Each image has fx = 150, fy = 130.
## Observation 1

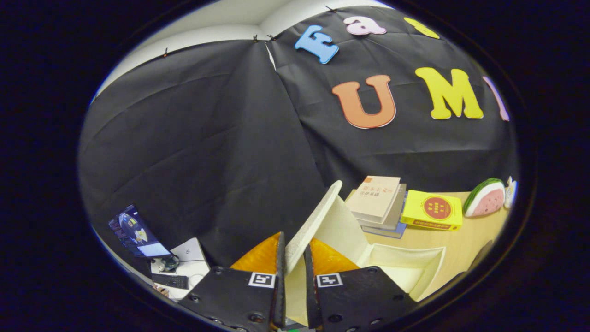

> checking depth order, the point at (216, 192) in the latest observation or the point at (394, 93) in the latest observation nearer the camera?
The point at (394, 93) in the latest observation.
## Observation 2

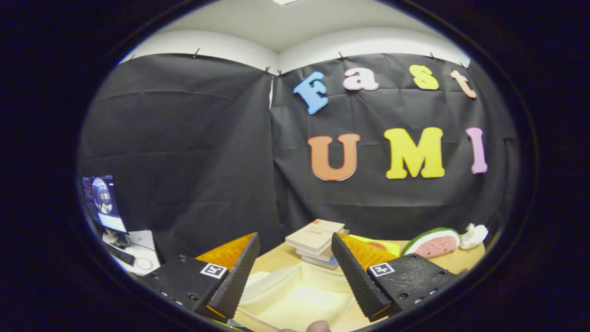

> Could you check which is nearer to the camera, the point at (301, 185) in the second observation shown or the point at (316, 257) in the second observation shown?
The point at (316, 257) in the second observation shown.
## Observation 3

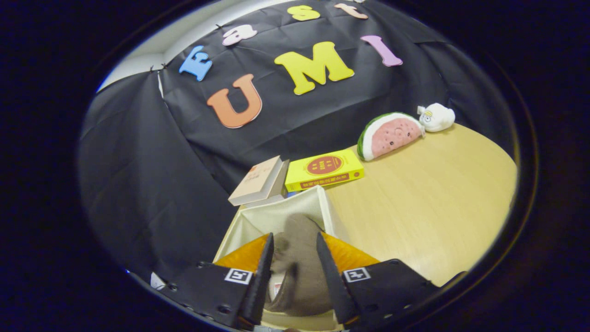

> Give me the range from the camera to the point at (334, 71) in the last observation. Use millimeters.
About 597 mm.
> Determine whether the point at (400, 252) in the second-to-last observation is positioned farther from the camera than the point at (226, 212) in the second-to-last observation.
No.
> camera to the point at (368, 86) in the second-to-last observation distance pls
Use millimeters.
About 714 mm.
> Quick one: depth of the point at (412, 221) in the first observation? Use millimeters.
About 361 mm.
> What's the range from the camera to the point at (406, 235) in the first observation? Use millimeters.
About 352 mm.
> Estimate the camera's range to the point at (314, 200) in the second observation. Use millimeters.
About 946 mm.
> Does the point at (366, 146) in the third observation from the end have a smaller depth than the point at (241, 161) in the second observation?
Yes.
